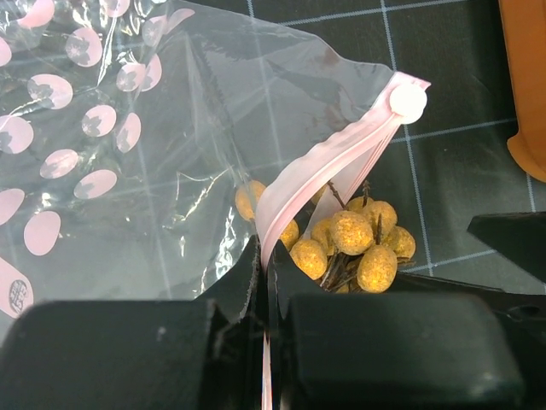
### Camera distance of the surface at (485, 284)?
0.286 metres.

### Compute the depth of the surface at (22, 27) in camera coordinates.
0.233 metres.

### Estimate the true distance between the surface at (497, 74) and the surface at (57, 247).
0.383 metres.

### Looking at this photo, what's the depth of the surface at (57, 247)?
0.244 metres.

